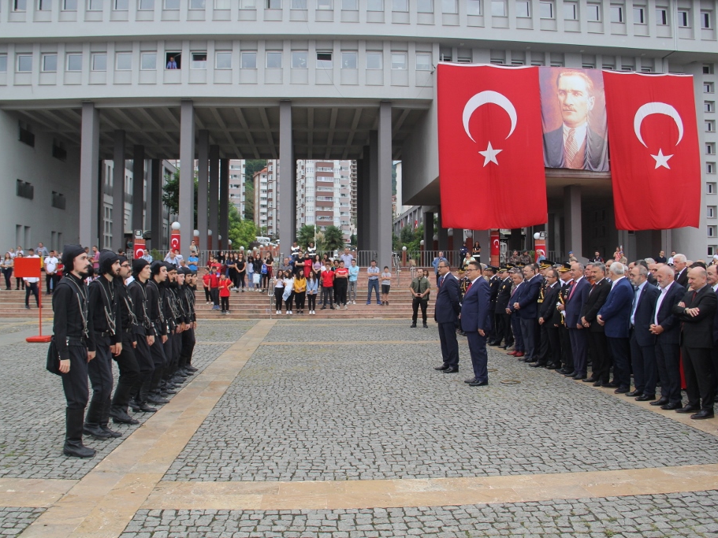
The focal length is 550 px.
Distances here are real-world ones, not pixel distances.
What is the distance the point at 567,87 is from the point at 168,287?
2773 centimetres

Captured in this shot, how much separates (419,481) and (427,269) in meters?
22.6

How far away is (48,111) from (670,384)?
3682 centimetres

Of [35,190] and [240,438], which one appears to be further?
[35,190]

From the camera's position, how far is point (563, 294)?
1002 cm

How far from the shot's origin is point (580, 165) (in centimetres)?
2975

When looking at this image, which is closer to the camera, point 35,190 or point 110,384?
point 110,384

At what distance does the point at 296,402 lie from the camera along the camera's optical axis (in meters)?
7.38

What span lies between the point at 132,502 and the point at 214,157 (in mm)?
40557

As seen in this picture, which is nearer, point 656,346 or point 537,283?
point 656,346

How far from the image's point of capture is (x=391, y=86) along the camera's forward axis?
31.2 metres

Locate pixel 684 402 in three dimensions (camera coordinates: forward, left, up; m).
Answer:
(7.78, -4.52, -1.85)

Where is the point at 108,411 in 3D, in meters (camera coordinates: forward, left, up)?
(5.91, 2.69, -1.53)

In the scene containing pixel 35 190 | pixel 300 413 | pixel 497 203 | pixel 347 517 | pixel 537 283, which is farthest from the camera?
pixel 35 190

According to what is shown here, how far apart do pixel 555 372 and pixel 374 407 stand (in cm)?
454

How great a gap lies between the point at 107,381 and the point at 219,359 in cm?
519

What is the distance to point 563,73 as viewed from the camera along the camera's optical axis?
97.7 feet

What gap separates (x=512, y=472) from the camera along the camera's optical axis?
15.9 feet

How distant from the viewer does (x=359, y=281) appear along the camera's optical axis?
27519 mm

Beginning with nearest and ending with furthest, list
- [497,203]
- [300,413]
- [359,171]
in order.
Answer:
1. [300,413]
2. [497,203]
3. [359,171]

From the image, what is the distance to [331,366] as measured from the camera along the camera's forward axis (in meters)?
10.1

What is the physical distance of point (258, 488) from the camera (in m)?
4.43

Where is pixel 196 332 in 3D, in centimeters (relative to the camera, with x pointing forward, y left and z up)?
(1537, 452, -176)
